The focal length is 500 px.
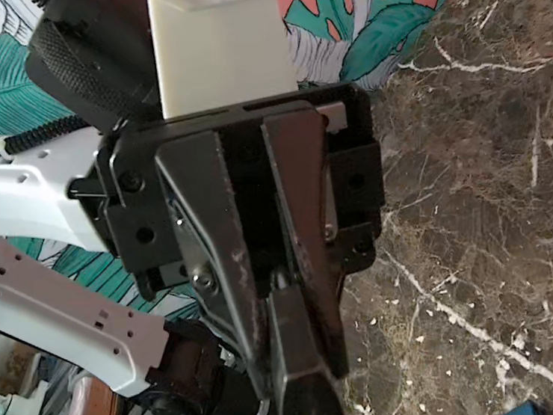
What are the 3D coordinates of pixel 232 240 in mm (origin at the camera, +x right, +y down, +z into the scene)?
(-11, 8, 136)

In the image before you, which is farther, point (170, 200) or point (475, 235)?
point (475, 235)

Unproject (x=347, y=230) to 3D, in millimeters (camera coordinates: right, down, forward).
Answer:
(29, 8, 194)

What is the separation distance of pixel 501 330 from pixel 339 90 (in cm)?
26.7

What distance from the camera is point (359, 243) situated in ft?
0.651

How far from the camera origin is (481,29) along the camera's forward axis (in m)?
0.578

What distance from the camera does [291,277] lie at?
0.432 ft

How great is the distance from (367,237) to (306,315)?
0.299ft

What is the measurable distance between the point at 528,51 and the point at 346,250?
1.346ft

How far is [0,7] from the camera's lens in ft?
2.169

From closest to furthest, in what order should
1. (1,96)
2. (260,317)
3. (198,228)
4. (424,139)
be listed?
(260,317) < (198,228) < (424,139) < (1,96)

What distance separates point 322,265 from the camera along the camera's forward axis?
0.128m

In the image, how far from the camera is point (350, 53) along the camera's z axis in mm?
757

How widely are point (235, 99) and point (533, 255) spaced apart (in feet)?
0.985

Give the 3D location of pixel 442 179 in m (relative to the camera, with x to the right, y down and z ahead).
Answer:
(0.176, -0.028, 0.513)

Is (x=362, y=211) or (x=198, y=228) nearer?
(x=198, y=228)

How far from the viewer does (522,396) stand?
1.100 ft

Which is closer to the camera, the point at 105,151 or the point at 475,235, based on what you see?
the point at 105,151

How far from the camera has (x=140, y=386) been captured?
494 mm

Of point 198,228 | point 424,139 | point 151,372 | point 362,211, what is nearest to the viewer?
point 198,228

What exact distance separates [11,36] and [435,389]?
64.5 cm

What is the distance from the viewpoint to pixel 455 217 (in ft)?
1.542

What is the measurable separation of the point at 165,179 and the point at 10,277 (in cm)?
34.9
